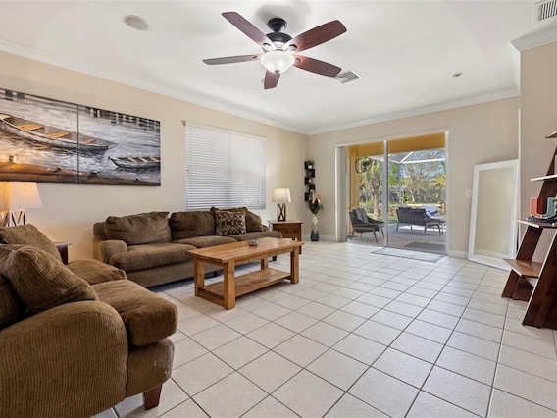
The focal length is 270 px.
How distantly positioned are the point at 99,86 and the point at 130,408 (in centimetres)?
379

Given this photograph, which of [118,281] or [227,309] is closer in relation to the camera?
[118,281]

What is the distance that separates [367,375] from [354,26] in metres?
2.98

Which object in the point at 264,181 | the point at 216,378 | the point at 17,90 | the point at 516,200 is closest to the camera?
the point at 216,378

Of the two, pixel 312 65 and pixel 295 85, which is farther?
pixel 295 85

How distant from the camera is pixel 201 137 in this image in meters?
4.72

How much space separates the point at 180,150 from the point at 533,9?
4.50 meters

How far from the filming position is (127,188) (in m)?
3.94

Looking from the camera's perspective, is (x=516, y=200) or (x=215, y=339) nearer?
(x=215, y=339)

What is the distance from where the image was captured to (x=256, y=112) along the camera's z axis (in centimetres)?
538

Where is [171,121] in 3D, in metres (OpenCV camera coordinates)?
(-1.68, -1.38, 4.35)

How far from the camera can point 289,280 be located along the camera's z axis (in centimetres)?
347

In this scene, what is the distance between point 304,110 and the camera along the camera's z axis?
5.25 metres

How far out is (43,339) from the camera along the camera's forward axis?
107 cm

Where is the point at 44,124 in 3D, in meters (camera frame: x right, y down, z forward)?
(-2.69, -0.98, 3.26)

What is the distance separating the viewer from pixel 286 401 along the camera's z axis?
1.46m

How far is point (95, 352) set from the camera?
117 cm

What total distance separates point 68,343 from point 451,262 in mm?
4912

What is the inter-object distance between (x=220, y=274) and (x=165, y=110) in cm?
265

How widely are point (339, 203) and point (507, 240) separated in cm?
327

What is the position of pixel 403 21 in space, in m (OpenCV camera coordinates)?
(1.19, -1.78, 2.52)

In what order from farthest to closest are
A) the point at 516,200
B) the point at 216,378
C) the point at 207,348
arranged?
the point at 516,200, the point at 207,348, the point at 216,378

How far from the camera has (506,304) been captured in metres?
2.61
